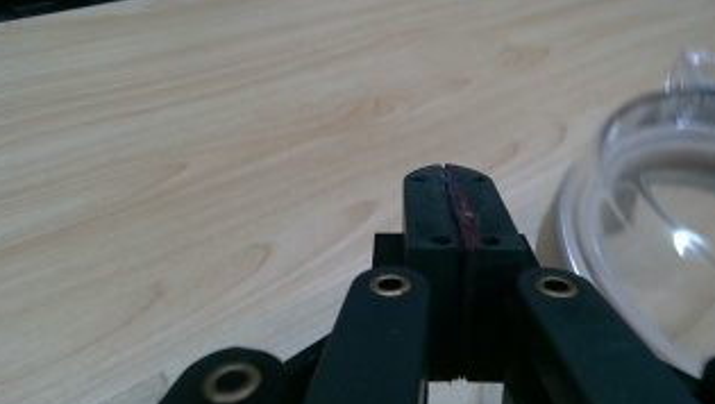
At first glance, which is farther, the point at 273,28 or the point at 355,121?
the point at 273,28

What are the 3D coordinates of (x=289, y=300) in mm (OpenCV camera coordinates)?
(-25, 37, 191)

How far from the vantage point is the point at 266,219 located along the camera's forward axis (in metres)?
0.22

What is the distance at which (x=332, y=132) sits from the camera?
25.3 centimetres

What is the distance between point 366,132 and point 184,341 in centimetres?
12.9

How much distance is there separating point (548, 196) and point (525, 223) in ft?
0.07

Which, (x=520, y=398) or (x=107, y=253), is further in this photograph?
(x=107, y=253)

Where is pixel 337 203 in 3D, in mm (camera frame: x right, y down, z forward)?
(-9, 0, 223)

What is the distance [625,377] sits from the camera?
0.05 metres

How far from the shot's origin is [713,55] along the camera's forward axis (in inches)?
12.02

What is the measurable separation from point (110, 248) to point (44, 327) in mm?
36

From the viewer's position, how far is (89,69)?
0.29m

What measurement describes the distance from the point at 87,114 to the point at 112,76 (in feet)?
0.11

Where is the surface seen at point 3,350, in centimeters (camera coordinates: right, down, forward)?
(-12.1, 5.1, 18.0)

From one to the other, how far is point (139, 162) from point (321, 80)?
0.345ft

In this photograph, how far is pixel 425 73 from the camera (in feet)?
0.94

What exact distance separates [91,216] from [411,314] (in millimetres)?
193

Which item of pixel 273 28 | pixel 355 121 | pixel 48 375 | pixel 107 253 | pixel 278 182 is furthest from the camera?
pixel 273 28

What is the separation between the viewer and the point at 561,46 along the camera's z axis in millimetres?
309

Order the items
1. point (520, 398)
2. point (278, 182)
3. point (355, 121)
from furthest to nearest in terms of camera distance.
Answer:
point (355, 121) → point (278, 182) → point (520, 398)

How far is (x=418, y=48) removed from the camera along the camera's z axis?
30.4cm

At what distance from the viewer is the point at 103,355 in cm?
17.9
